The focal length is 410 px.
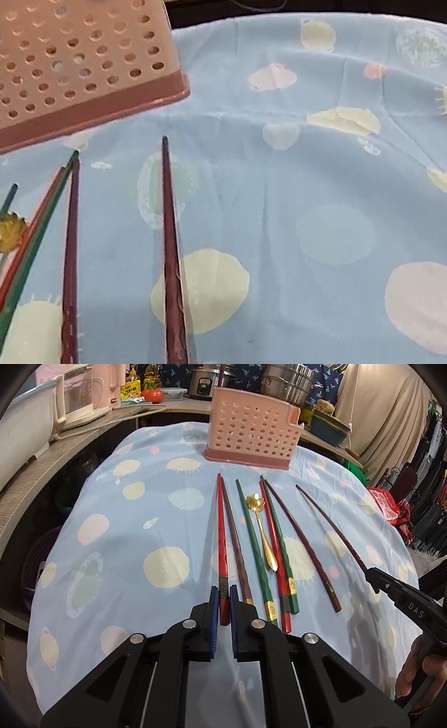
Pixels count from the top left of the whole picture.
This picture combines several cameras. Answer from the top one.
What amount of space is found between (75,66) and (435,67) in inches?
11.88

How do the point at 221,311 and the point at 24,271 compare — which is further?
the point at 24,271

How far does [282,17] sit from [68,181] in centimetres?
26.2

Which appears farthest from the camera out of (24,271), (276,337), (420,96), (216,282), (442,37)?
(442,37)

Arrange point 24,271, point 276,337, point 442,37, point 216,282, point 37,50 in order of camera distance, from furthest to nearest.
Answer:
point 442,37 → point 37,50 → point 24,271 → point 216,282 → point 276,337

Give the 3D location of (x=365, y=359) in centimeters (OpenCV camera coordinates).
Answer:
(5.7, 6.6, 14.5)

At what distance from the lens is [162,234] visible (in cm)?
22.1

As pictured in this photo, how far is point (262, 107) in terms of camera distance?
1.022 ft

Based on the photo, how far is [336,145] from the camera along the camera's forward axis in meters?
0.24

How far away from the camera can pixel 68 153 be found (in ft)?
1.02

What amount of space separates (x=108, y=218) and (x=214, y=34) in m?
0.24

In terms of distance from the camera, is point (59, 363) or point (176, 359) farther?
point (59, 363)

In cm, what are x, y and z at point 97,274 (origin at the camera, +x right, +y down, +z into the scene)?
(-6.6, 4.7, 20.7)

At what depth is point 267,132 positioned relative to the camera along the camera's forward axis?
0.877ft

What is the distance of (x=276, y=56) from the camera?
1.232ft

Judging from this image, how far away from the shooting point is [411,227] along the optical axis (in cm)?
19.3

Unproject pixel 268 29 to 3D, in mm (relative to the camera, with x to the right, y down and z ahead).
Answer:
(46, -154, 394)

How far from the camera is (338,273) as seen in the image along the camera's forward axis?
182 millimetres

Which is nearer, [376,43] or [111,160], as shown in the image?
[111,160]

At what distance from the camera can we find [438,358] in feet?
0.45

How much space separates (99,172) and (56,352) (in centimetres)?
13.9

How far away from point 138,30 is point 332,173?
0.19 metres
